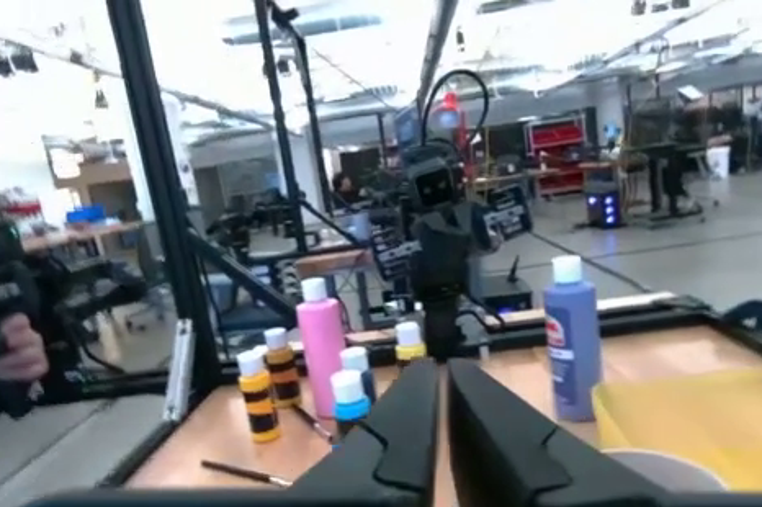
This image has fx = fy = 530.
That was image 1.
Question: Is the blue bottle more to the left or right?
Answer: right

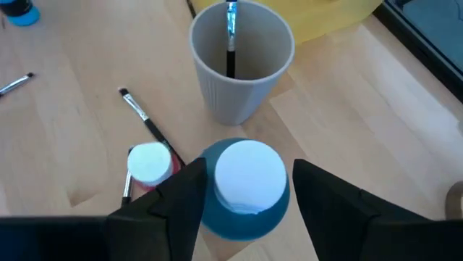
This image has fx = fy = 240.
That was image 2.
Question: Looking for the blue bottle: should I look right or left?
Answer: left

